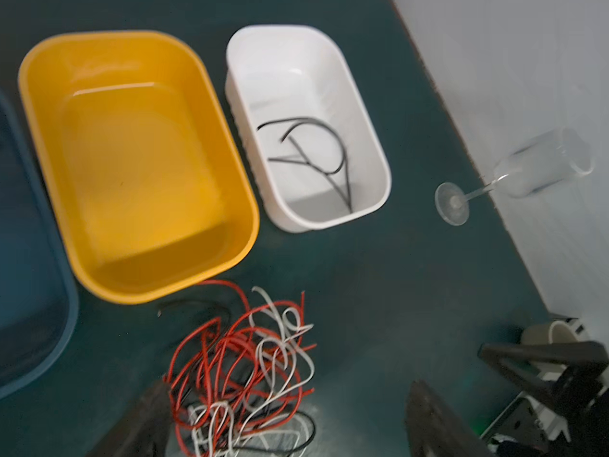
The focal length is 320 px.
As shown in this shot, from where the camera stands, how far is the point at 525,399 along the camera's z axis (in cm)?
48.7

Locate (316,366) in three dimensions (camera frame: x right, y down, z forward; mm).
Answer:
(12, 148, 377)

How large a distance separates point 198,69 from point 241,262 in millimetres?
205

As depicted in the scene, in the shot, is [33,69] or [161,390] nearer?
[161,390]

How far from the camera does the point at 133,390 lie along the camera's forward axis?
0.295 metres

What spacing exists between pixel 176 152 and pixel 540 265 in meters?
0.643

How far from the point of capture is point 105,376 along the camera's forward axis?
0.945 ft

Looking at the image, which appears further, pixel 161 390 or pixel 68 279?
pixel 68 279

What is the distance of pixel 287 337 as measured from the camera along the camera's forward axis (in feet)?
1.198

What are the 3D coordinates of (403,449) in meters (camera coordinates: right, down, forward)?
(0.116, 0.244, 0.397)

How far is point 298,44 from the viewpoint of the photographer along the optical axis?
425mm

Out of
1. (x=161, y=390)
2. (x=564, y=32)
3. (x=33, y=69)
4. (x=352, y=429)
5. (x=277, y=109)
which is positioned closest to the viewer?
(x=161, y=390)

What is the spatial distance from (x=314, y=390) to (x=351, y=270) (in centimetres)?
14.3

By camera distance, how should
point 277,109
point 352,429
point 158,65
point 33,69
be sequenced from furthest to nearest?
point 277,109
point 352,429
point 158,65
point 33,69

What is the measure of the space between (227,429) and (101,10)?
18.46 inches

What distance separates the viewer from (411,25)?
677mm

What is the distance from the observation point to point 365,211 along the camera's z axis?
396 mm

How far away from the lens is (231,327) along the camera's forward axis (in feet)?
1.139

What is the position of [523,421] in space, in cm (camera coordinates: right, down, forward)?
(30.2, 25.0, 47.5)

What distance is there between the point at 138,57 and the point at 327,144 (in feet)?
0.841

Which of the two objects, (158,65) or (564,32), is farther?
(564,32)

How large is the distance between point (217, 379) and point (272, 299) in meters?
0.100

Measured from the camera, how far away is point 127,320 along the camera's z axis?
0.306 m
